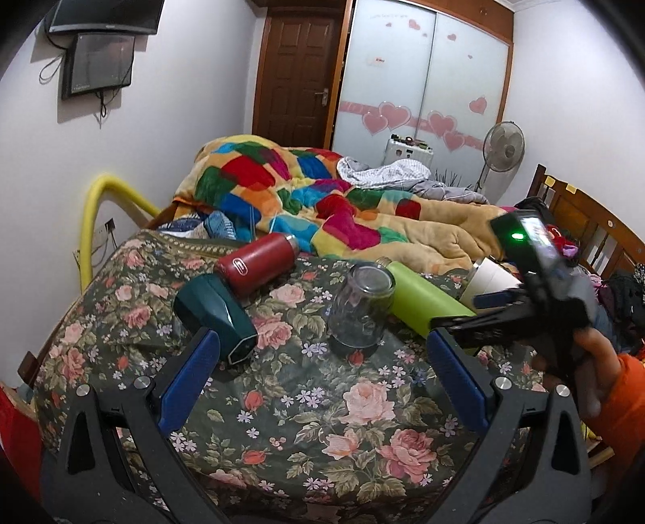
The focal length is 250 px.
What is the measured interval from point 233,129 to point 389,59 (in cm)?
167.3

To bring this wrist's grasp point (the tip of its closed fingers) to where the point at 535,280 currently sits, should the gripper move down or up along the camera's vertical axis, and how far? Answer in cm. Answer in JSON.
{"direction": "up", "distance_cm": 1.9}

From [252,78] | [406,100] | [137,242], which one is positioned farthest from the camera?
[252,78]

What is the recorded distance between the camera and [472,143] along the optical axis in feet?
5.777

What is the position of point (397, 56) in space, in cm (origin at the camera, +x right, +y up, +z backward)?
(60.9, 167.0, -145.9)

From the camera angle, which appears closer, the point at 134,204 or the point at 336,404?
the point at 336,404

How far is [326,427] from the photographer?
0.657ft

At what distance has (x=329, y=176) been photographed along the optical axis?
1.009 metres

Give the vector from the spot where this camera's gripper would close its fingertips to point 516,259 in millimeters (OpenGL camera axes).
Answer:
(145, 35, -14)

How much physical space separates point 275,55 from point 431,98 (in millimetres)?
1697

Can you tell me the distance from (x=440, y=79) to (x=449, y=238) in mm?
1802

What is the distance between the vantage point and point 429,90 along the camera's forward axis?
5.195 ft

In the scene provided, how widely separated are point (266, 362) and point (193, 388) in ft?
0.598

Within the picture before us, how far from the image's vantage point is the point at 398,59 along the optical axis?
147.2 cm

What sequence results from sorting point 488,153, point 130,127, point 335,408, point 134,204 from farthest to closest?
point 488,153 → point 134,204 → point 130,127 → point 335,408

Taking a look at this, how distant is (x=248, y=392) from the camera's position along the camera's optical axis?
0.220 m

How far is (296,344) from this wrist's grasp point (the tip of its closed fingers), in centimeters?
16.2

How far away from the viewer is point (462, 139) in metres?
1.761

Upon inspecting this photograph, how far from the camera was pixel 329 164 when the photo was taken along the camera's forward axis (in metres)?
1.017

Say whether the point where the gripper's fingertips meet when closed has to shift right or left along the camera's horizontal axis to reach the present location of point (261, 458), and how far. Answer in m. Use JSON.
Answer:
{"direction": "left", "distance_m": 0.056}

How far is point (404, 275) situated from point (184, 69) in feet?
6.078

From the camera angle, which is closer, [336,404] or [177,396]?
[177,396]

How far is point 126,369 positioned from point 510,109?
2691mm

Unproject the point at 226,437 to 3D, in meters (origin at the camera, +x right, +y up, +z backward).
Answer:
(-0.091, -0.168, -0.176)

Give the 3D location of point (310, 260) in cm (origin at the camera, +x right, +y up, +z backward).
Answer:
(-2.1, -0.1, -40.1)

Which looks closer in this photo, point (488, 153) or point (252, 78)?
point (488, 153)

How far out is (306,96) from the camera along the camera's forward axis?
2.232 metres
